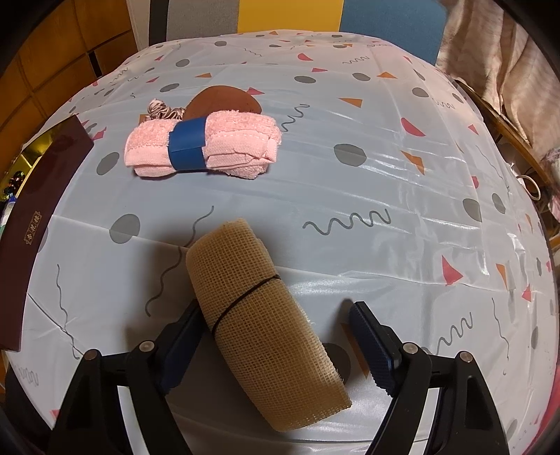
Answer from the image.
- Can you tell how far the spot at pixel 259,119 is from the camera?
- 13.4 centimetres
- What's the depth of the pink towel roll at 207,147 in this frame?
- 13.4 centimetres
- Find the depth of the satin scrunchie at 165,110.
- 15.5 centimetres
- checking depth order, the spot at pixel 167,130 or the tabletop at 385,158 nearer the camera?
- the spot at pixel 167,130
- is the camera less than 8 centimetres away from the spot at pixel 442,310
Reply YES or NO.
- NO
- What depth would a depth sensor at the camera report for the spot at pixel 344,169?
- 16.3 centimetres
